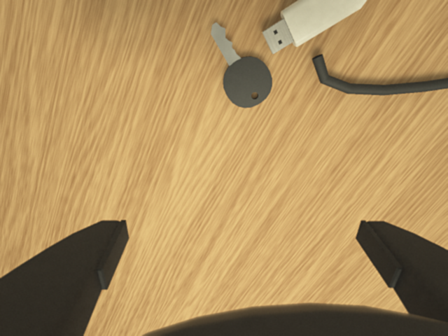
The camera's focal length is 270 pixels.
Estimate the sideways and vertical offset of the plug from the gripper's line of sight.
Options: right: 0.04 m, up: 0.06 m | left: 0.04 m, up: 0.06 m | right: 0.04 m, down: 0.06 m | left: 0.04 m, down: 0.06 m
right: 0.04 m, up: 0.06 m
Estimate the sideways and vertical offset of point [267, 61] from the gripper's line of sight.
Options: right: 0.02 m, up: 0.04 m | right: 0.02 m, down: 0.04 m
right: 0.02 m, up: 0.04 m
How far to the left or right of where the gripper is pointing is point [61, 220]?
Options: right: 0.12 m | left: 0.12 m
left: 0.12 m
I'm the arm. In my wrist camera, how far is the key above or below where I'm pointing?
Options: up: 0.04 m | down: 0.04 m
up: 0.04 m
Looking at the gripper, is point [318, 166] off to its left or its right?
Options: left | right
right
